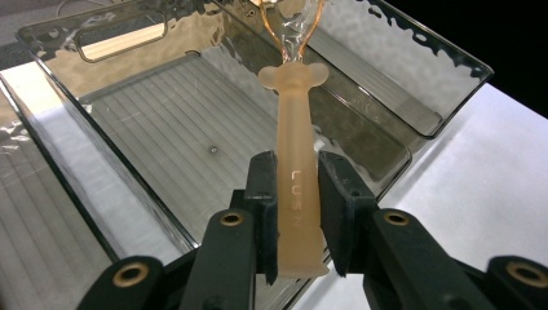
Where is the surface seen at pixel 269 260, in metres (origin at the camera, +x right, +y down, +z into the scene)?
(-0.001, 0.028, 0.076)

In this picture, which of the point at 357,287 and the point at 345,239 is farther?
the point at 357,287

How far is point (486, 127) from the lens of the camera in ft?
1.163

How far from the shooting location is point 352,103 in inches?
9.28

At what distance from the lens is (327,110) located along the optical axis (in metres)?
0.247

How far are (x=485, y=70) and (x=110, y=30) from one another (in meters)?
0.368

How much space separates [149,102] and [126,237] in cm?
13.4

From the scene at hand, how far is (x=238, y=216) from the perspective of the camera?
0.070m

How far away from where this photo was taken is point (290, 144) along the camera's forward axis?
86mm

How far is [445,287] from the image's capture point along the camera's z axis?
4.8cm

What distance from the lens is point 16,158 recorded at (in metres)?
0.222

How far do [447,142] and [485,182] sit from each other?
2.24 inches

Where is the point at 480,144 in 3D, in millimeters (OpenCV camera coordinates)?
(248, -14, 335)

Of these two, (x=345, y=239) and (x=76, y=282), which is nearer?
(x=345, y=239)

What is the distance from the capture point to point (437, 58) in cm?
31.7

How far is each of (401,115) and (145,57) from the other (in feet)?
0.970

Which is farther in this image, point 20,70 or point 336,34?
point 336,34
